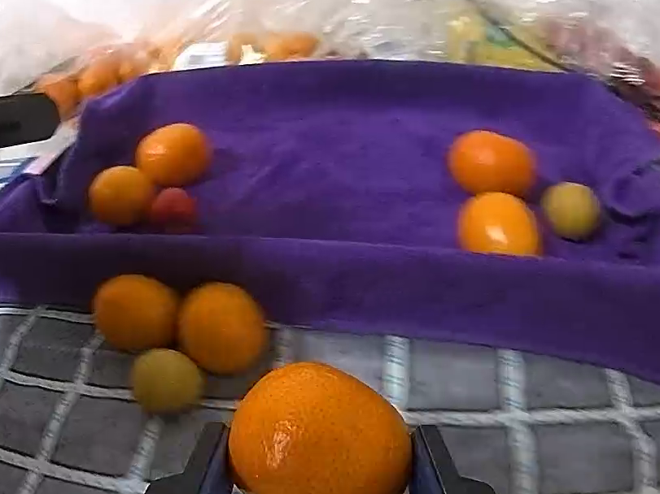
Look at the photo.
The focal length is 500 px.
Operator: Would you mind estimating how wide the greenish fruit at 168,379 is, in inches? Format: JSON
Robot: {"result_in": 1.1}
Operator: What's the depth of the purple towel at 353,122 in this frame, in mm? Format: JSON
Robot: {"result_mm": 315}
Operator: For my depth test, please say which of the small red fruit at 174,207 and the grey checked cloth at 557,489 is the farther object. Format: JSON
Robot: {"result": "small red fruit"}
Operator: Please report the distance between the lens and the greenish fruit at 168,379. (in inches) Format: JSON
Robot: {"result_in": 6.6}
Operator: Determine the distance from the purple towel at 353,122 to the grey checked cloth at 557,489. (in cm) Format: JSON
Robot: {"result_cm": 25.8}
